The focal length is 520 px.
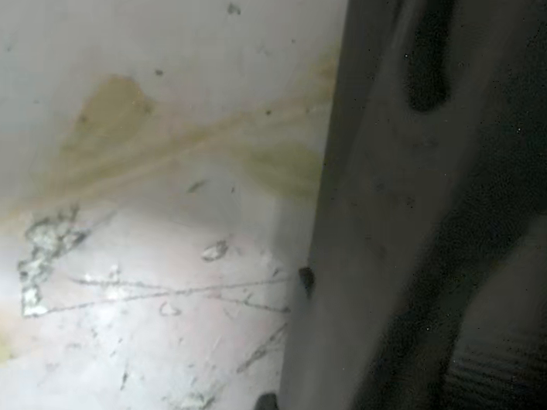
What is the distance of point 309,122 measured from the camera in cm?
12.0

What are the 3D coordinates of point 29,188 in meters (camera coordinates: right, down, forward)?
(-0.047, -0.004, 0.105)

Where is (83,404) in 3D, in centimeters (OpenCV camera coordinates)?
(-4.3, 4.2, 13.1)

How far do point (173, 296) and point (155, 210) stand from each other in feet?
0.071

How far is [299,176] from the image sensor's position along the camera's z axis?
12.6cm

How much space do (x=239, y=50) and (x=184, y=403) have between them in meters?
0.086

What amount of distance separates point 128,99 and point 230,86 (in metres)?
0.021

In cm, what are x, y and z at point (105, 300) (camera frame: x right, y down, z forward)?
(-3.7, 1.9, 12.2)

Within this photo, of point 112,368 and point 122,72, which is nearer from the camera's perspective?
point 122,72

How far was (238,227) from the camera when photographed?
4.95 inches

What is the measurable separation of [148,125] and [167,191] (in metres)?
0.015

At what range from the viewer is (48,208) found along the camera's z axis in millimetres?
108

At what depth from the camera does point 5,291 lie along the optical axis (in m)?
0.113

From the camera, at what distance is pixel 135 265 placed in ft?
0.396

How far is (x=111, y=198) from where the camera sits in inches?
4.40

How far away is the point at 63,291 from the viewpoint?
4.61 inches

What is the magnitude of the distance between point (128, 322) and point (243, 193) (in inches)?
1.49

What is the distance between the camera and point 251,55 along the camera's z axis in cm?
10.8
